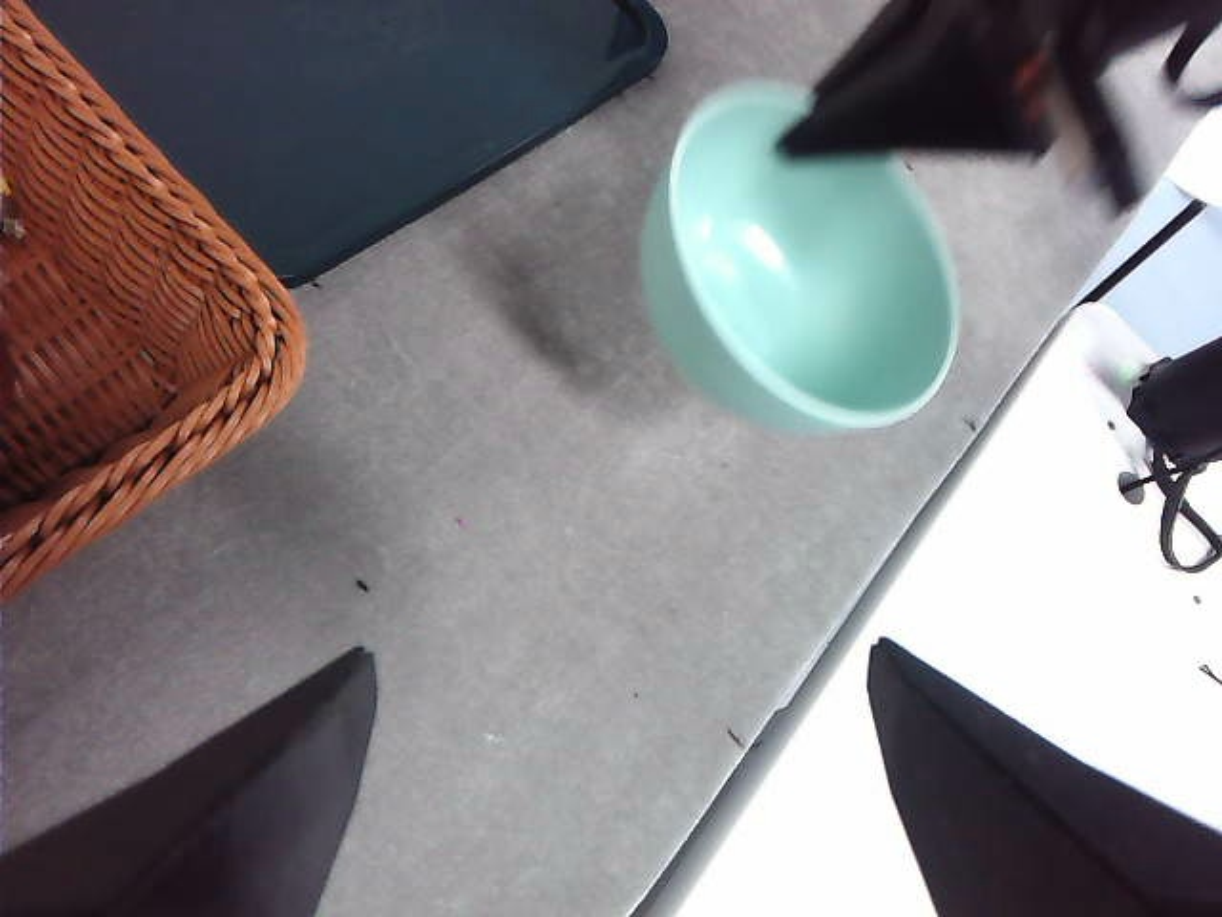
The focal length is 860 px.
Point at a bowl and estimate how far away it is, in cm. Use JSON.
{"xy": [800, 258], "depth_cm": 36.3}
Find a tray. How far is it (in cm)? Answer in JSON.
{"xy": [346, 98], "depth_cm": 37.4}
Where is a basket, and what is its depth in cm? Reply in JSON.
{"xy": [117, 325], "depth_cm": 30.1}
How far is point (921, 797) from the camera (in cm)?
10.3
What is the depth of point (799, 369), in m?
0.36
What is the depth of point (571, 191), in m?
0.41
